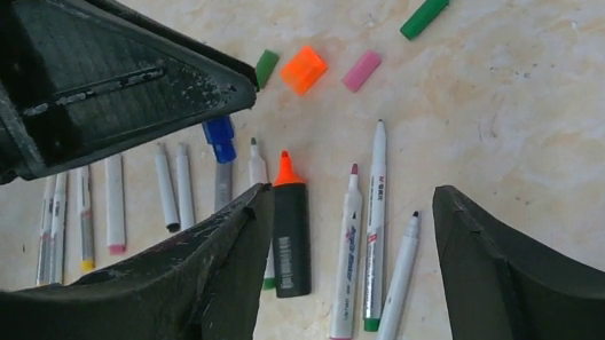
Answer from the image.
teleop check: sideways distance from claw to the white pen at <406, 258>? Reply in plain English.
For the fingers to line up with the white pen at <406, 258>, the hand should shift 0.027 meters to the right.
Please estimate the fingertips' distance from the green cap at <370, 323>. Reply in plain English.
Distance from the claw tips to the green cap at <370, 323> is estimated at 0.139 meters.
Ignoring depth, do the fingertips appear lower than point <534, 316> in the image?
No.
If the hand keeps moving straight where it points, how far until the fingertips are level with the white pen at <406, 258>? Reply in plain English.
The gripper's remaining advance to be level with the white pen at <406, 258> is 0.035 meters.
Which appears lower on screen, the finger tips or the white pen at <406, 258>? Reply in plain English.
The white pen at <406, 258> is lower in the camera image.
